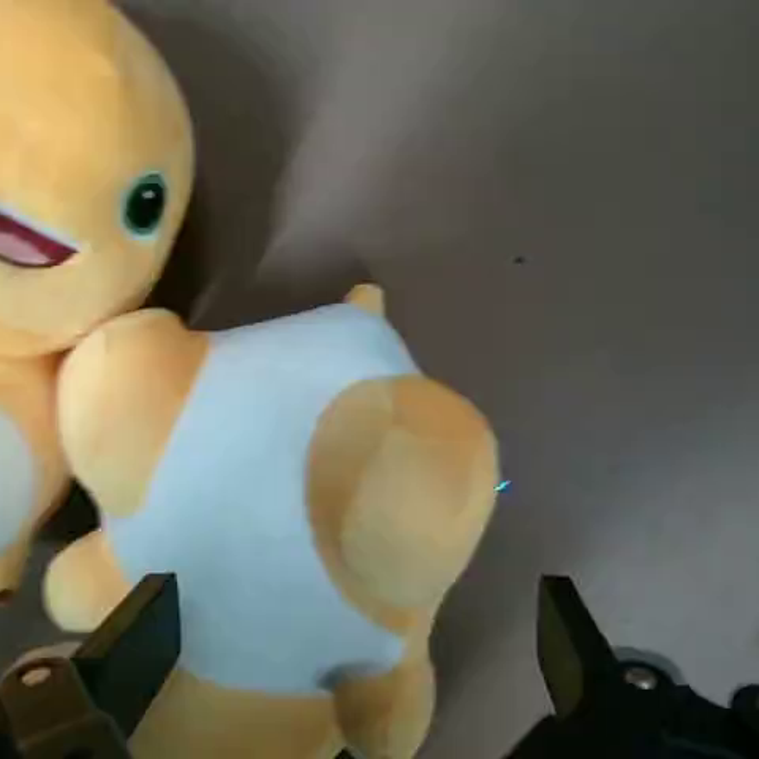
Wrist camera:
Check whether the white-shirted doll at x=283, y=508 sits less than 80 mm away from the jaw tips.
Yes

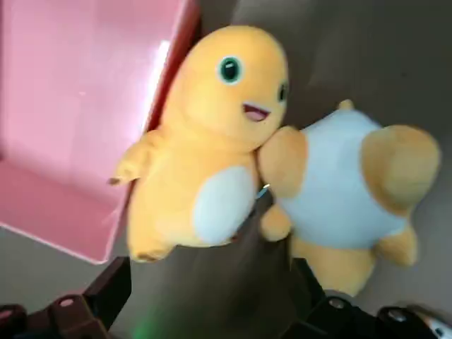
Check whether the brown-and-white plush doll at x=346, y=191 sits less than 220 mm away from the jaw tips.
Yes

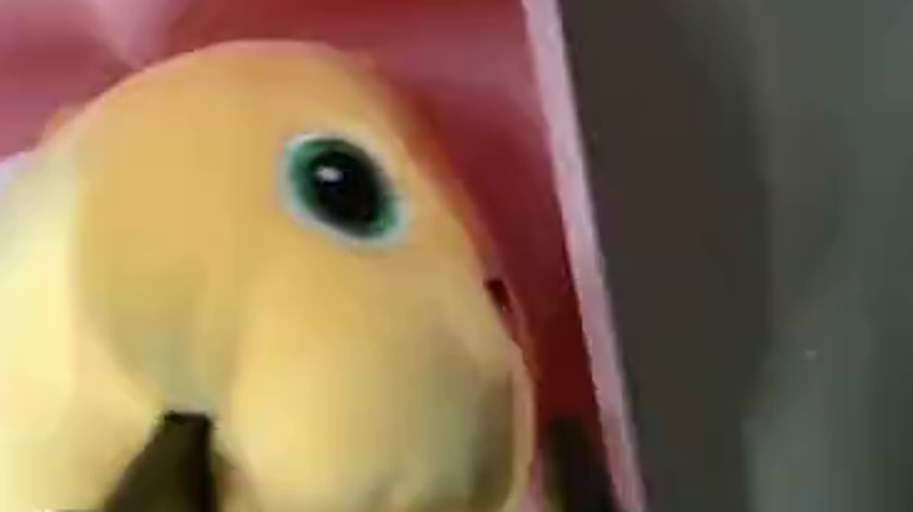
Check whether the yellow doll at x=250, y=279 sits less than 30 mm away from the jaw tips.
No

